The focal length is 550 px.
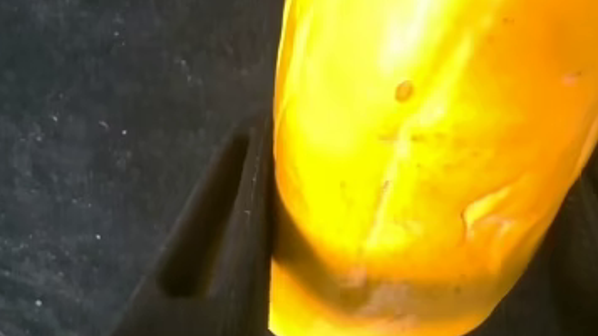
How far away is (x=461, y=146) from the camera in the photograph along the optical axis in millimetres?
86

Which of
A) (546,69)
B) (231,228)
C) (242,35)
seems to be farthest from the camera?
(242,35)

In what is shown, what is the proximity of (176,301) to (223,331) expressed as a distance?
0.010 meters

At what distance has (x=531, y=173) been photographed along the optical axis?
0.089 m

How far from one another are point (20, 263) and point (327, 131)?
12.1cm

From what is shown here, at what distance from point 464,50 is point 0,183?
0.133 metres

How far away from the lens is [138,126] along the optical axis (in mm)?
140

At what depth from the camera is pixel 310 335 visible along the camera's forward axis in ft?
0.413

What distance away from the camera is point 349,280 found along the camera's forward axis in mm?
109

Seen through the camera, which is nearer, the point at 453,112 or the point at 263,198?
the point at 453,112

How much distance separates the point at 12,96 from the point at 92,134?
21 millimetres

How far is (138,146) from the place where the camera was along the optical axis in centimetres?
14.4

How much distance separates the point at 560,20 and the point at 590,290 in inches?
1.85

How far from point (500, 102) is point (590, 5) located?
0.020 meters

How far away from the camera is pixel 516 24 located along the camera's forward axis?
0.250 ft

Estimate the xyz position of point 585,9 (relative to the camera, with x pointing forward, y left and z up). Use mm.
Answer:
(76, -43, 24)

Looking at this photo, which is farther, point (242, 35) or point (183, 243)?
point (242, 35)

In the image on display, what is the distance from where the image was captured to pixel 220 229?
102 mm

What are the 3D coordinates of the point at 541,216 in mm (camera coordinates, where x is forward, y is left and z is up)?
(96, -45, -9)

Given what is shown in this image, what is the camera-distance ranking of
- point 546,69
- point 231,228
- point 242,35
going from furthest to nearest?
point 242,35 → point 231,228 → point 546,69

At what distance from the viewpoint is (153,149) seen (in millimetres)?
143

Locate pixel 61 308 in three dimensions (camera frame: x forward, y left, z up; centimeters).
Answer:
(18.1, 7.4, -4.4)

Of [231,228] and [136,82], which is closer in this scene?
[231,228]
